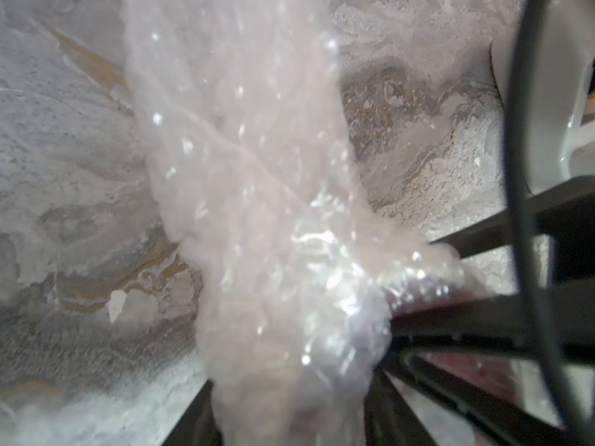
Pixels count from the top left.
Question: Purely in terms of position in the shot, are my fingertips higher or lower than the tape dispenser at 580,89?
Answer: Lower.

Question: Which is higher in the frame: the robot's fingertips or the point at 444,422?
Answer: The robot's fingertips.

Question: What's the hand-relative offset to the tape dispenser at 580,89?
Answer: Right 179mm, up 74mm and forward 130mm.

